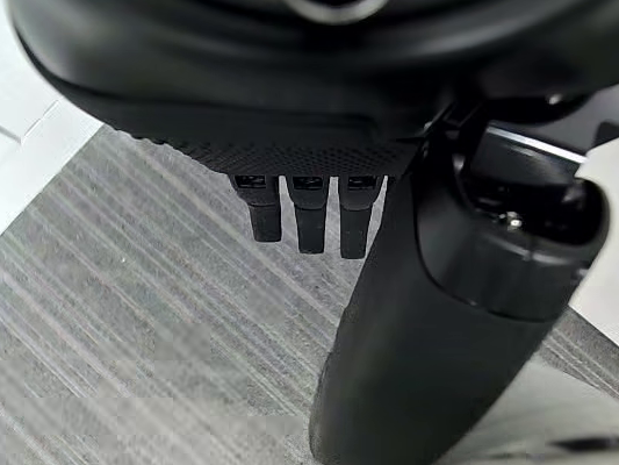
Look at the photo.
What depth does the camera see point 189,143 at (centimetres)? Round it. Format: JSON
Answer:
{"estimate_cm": 7}
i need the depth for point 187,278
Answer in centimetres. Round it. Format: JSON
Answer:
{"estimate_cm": 59}
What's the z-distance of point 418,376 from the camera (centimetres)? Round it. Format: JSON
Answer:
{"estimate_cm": 6}
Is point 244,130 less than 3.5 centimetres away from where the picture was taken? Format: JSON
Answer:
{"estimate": false}
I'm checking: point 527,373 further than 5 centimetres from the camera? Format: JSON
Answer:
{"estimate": true}
